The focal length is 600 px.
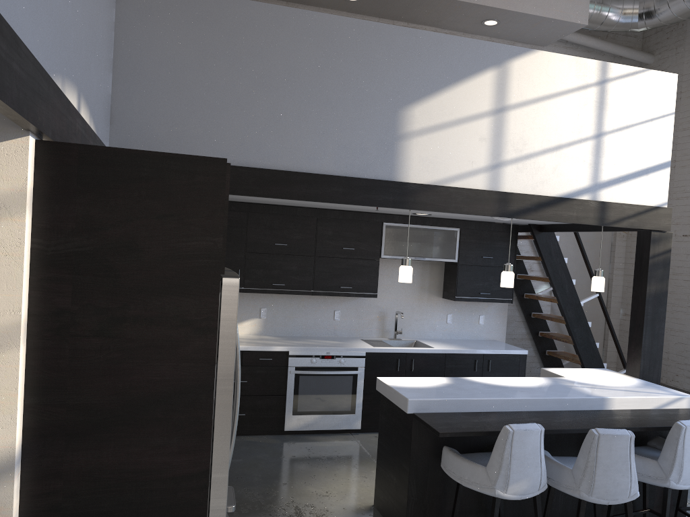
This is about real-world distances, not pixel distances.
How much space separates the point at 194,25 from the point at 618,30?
5699mm

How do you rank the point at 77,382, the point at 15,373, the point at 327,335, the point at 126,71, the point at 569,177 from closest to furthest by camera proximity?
the point at 15,373
the point at 77,382
the point at 126,71
the point at 569,177
the point at 327,335

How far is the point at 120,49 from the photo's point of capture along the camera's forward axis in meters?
3.77

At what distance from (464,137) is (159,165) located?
9.54 feet

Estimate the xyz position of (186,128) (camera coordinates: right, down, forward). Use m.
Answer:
(-1.03, -0.91, 3.90)

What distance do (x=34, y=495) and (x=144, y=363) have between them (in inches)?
21.9

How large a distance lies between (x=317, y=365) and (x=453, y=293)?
6.00 ft

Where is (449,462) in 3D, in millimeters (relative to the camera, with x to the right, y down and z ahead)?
(644, 1197, 3675)

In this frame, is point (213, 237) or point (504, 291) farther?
point (504, 291)

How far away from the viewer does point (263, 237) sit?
6.07 meters

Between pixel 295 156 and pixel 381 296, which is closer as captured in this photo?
pixel 295 156

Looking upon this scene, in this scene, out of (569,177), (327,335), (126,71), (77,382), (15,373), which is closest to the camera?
(15,373)

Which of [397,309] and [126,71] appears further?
[397,309]

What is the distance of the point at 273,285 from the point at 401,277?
204 centimetres

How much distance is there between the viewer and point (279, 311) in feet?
21.3

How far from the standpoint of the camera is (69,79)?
7.78 feet

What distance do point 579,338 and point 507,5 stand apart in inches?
151

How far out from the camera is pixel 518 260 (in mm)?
7607

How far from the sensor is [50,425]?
1992mm

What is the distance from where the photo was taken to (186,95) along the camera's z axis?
3.89 metres

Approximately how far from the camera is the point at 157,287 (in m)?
2.06

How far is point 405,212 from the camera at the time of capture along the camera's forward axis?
237 inches

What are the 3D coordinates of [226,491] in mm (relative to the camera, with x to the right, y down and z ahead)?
(-433, 814, 2176)
